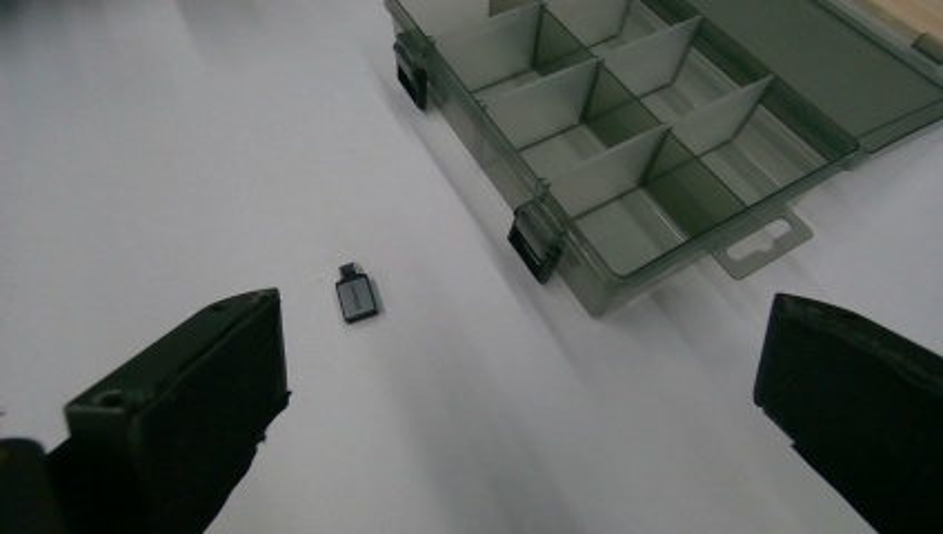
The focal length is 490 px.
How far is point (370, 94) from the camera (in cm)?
27.1
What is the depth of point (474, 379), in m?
0.20
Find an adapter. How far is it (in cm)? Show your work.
Location: (359, 299)
Opposite edges: (337, 297), (375, 285)
Apparent size = √((375 − 337)² + (297 − 285)²) = 40 px
Physical size ≈ 1.7 cm
Depth = focal length × physical size / apparent size = 490 × 1.7 / 40 = 20.8 cm
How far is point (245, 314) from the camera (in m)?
0.08
